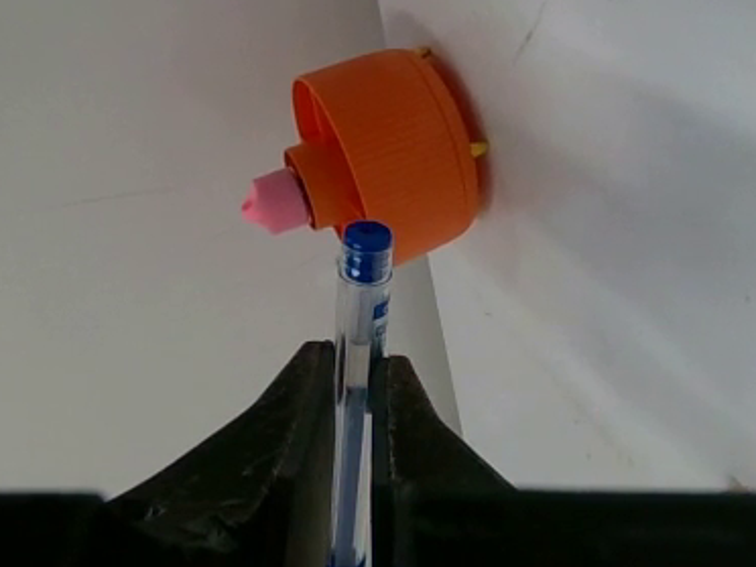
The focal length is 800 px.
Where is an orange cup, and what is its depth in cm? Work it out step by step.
Location: (389, 159)
Opposite edges: (347, 62), (428, 250)
Apparent size = sqrt((428 - 347)**2 + (250 - 62)**2) = 205 px
Actual size ~ 13.9 cm
Distance = focal length * actual size / apparent size = 800 * 13.9 / 205 = 54.2 cm
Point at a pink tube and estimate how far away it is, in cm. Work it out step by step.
Location: (269, 202)
Opposite edges: (269, 173), (279, 233)
Apparent size = sqrt((279 - 269)**2 + (233 - 173)**2) = 61 px
Actual size ~ 4.2 cm
Distance = focal length * actual size / apparent size = 800 * 4.2 / 61 = 55.1 cm
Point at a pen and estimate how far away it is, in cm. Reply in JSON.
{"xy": [354, 401], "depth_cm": 14.7}
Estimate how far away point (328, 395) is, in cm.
14.0
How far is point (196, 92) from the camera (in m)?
0.665
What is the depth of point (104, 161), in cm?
65.9
